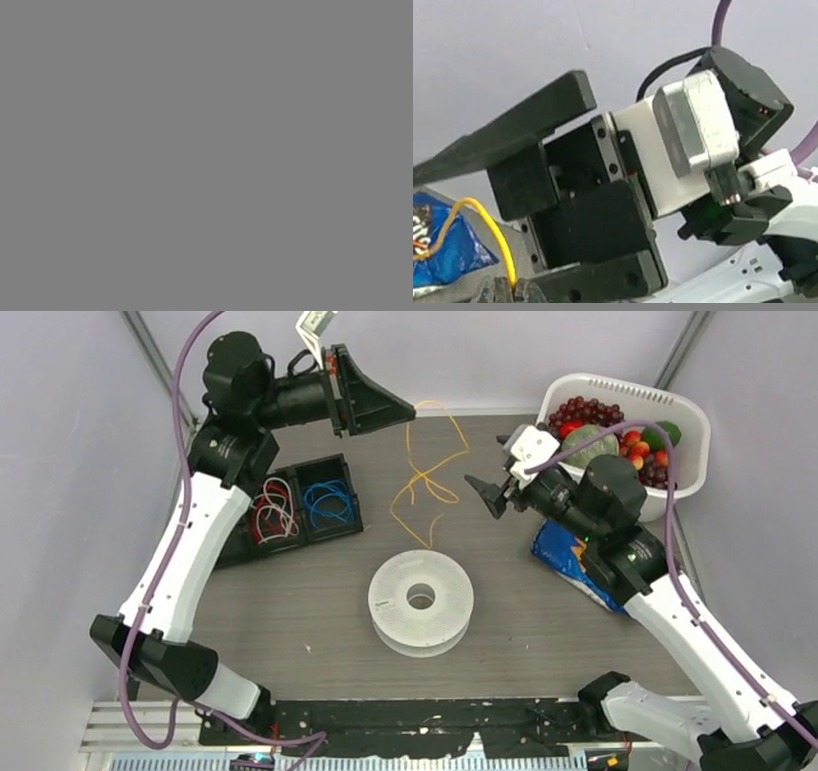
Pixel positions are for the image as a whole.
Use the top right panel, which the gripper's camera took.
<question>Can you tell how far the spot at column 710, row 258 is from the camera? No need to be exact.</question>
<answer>0.98 m</answer>
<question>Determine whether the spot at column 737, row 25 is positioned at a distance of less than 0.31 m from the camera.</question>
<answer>no</answer>
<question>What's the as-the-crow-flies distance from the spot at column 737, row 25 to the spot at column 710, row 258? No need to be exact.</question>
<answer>0.41 m</answer>
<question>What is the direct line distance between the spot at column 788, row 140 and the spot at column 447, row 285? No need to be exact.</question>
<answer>0.54 m</answer>
